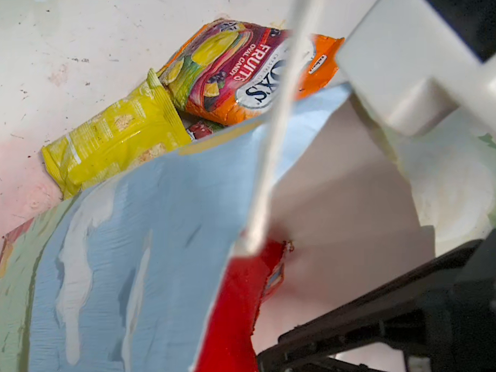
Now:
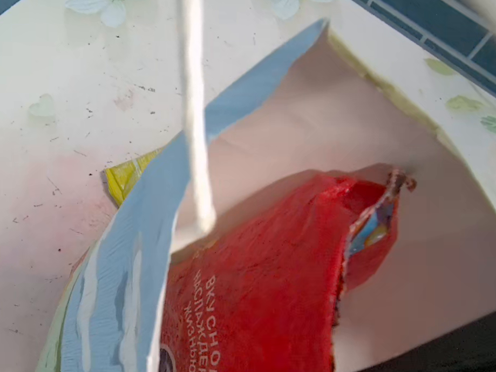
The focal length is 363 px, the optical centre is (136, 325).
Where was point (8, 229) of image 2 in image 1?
out of view
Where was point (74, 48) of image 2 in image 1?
[6, 30]
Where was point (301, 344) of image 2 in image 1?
moved
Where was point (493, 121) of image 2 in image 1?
hidden
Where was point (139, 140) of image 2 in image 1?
[76, 114]
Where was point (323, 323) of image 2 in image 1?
moved
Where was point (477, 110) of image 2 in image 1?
hidden
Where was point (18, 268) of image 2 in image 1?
out of view
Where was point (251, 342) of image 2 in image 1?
moved
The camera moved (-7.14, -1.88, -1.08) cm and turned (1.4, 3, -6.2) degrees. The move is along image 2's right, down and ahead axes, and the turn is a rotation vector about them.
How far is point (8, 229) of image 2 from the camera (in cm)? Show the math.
Match in image 1: out of view, so can't triangulate
Estimated depth ≈ 41.5 cm
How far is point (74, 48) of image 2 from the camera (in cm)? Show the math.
Match in image 1: (6, 30)
Lens distortion: small, but non-square pixels can throw off triangulation
Estimated depth ≈ 47.6 cm
